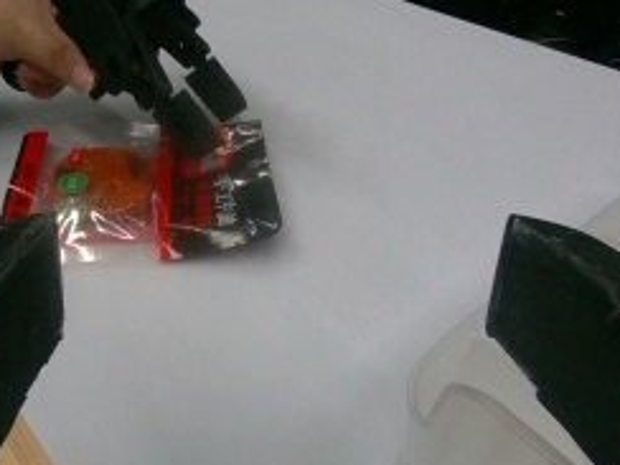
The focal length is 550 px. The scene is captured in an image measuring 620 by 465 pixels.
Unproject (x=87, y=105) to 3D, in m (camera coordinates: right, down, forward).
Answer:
(-0.169, -0.097, 0.399)

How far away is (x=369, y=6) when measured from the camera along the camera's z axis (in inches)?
22.24

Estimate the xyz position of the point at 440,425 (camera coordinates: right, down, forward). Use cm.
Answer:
(3.6, 5.4, 16.4)

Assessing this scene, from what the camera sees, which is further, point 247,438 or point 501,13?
point 501,13

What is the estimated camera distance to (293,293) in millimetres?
281

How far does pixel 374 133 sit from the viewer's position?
1.294 ft

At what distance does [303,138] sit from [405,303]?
0.15 metres

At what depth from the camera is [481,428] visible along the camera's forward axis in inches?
5.89

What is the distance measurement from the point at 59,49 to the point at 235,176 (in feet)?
0.41

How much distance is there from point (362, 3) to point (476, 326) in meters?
0.45

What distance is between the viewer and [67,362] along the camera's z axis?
0.24 meters

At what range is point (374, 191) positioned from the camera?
34.7 centimetres

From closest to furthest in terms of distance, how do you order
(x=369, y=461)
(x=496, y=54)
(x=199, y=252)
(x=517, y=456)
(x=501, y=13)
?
(x=517, y=456) → (x=369, y=461) → (x=199, y=252) → (x=496, y=54) → (x=501, y=13)

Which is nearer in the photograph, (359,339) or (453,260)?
(359,339)

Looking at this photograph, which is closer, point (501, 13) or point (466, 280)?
point (466, 280)

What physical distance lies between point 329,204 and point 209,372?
0.434 feet

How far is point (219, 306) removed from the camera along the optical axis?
0.27 meters

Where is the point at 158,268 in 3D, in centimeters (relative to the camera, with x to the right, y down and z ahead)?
(-8.0, 1.9, 28.6)

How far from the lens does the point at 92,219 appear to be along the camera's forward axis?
284 mm

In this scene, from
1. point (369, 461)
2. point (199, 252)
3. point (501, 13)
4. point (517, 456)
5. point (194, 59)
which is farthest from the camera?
point (501, 13)

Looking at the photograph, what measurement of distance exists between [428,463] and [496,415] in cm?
4.8

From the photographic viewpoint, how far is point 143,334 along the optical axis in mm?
254

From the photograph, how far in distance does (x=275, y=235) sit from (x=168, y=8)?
0.489 ft
